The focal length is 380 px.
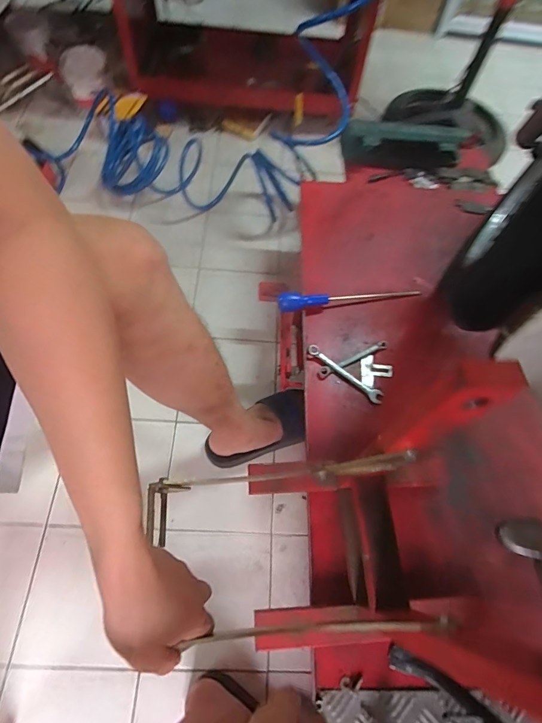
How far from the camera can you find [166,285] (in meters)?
0.356

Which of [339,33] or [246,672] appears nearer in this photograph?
[246,672]

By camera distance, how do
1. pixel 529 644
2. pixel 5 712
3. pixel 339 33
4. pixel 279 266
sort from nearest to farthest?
pixel 529 644 < pixel 5 712 < pixel 279 266 < pixel 339 33

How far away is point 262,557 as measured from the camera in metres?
0.673

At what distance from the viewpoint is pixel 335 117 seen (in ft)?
3.443

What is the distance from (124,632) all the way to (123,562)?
0.167 ft

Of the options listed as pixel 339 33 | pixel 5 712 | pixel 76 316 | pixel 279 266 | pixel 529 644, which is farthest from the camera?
pixel 339 33

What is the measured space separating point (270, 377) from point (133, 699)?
574mm

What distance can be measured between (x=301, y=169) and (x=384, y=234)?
1.274 feet

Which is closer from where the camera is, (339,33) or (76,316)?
(76,316)

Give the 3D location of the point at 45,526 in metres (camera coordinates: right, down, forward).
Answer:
(-0.397, 0.290, 0.677)

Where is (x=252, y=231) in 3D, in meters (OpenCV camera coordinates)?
(-0.048, -0.337, 1.002)

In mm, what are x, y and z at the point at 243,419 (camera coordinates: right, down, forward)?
(-46, 97, 646)

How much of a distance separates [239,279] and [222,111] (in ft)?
1.853

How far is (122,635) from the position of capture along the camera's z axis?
267 millimetres

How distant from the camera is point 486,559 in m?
0.511

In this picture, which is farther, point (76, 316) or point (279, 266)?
point (279, 266)

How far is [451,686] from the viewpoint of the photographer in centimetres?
44.1

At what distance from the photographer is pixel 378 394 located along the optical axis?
625 mm

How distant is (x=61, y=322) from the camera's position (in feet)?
0.790

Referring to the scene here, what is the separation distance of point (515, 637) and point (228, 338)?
690mm

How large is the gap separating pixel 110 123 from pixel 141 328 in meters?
0.920

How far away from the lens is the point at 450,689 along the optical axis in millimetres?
440
